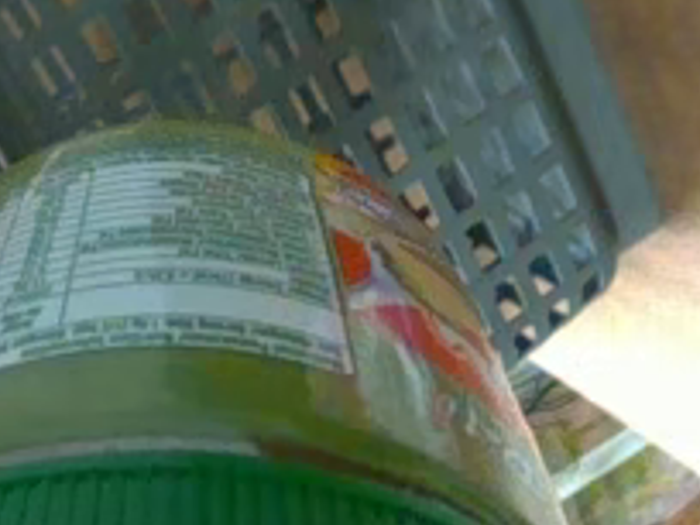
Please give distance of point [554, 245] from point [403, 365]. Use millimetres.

510 mm

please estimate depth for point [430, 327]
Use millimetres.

106 mm

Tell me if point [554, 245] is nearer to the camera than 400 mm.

no

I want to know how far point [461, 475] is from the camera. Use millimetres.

89 mm

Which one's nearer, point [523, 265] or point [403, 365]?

point [403, 365]

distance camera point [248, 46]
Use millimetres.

491 mm

